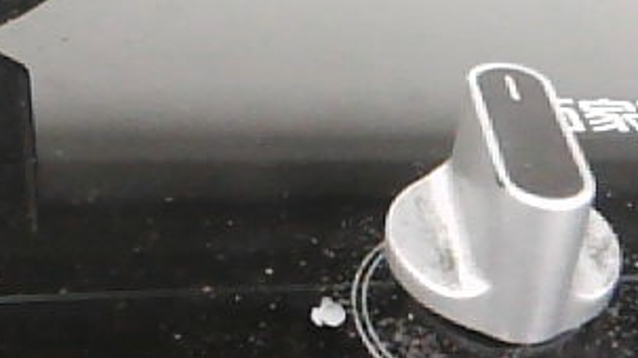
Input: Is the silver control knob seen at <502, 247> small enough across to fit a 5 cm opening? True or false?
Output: true
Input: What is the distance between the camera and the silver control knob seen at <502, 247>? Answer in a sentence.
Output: From where the picture was taken, the silver control knob seen at <502, 247> is about 16.8 cm away.
